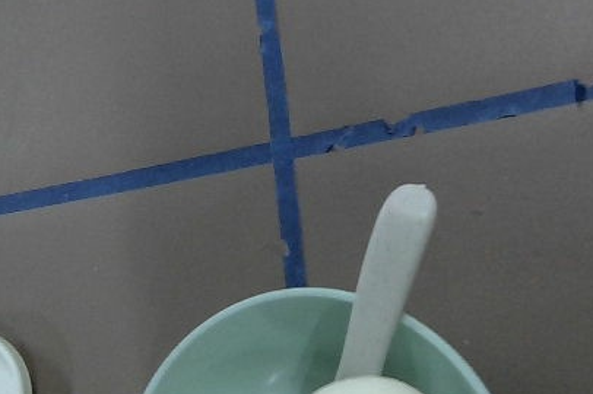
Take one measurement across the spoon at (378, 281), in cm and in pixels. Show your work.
Real span ≈ 1.7 cm
Endpoints: (360, 275), (409, 293)
Span in pixels = sqrt((409 - 360)^2 + (293 - 275)^2) = 52 px
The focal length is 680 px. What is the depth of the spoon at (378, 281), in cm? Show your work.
Depth = focal length * real span / span in pixels = 680 * 1.7 / 52 = 22.2 cm
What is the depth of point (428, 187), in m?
0.277
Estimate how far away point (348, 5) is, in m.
0.302
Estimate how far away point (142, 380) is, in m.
0.298
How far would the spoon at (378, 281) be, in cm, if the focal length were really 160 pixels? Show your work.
Depth = focal length * real span / span in pixels = 160 * 1.7 / 52 = 5.2 cm
